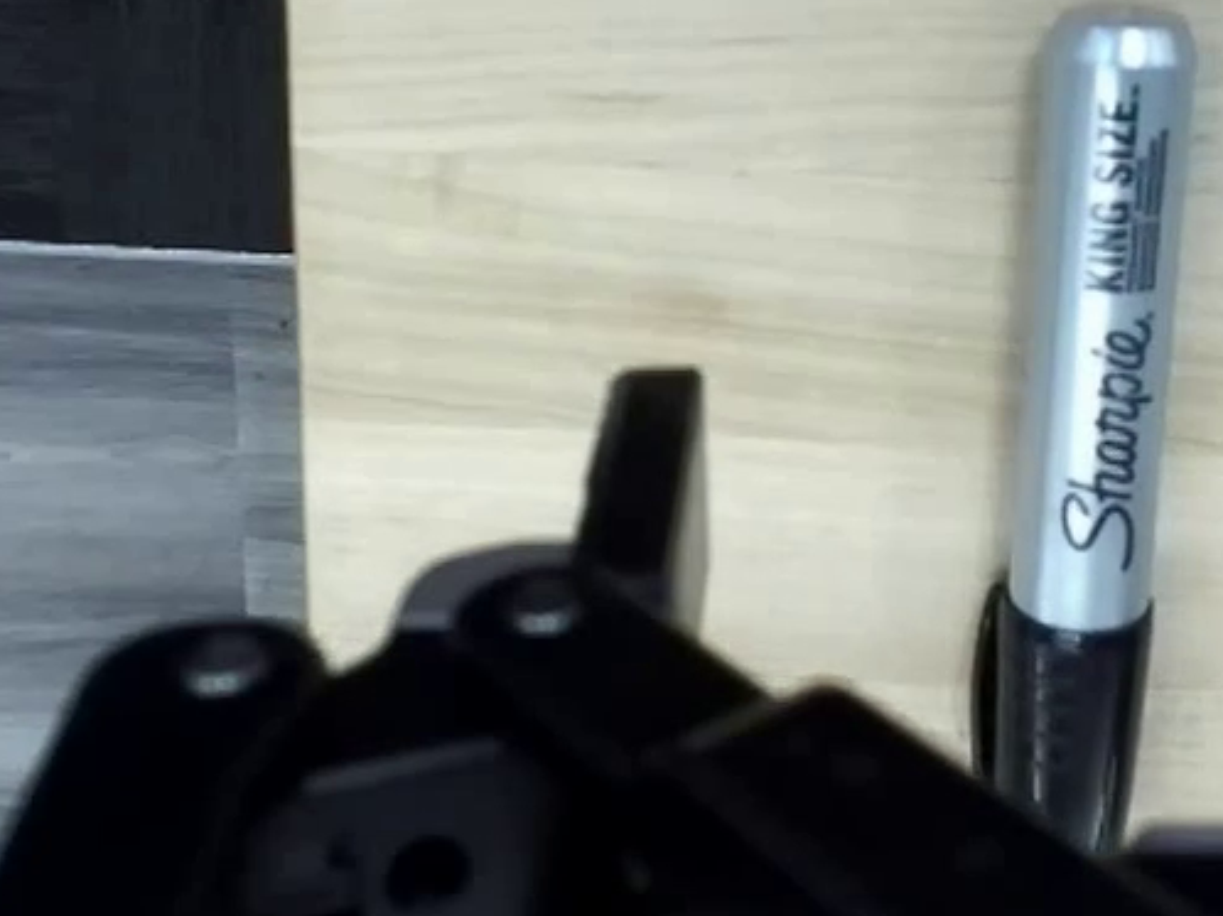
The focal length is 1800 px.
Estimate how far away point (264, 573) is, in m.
1.221
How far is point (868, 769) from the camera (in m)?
0.092
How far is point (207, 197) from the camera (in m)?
1.133
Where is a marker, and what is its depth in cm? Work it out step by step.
Location: (1113, 69)
Edge pixels: (1020, 419), (1162, 434)
Size in the image = √((1162 − 1020)² + (434 − 419)²) = 143 px
Physical size ≈ 2.0 cm
Distance = focal length × physical size / size in the image = 1800 × 2.0 / 143 = 25.2 cm
